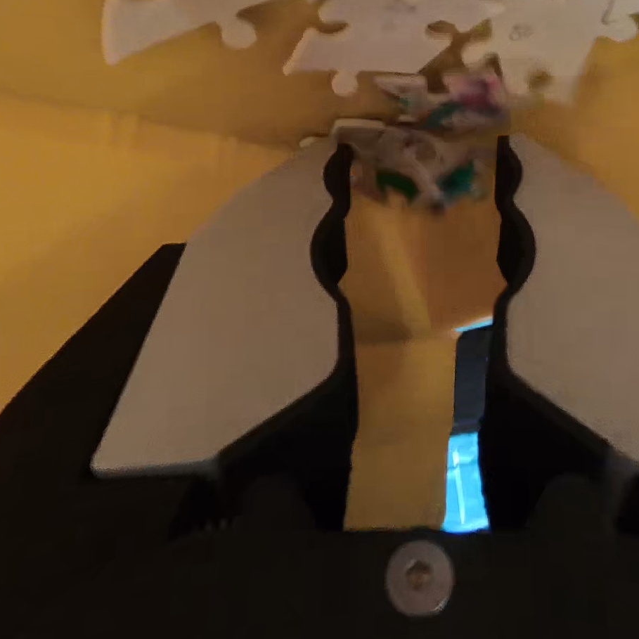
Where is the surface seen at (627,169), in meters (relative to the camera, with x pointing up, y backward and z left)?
(0.033, -0.112, -0.068)

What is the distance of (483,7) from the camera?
0.082 m

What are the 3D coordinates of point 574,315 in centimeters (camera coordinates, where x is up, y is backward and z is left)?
(0.0, -7.6, -3.6)

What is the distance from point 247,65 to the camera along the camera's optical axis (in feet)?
0.343

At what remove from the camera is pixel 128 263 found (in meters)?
0.123

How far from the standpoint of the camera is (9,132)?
112mm

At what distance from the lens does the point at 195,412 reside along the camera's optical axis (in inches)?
2.95

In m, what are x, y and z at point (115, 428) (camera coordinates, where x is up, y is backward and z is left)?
(-0.011, -0.075, 0.022)

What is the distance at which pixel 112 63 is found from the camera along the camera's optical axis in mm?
93

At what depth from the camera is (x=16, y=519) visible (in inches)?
2.75

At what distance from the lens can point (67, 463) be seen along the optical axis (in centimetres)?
7.3

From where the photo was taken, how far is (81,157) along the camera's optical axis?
0.119 m
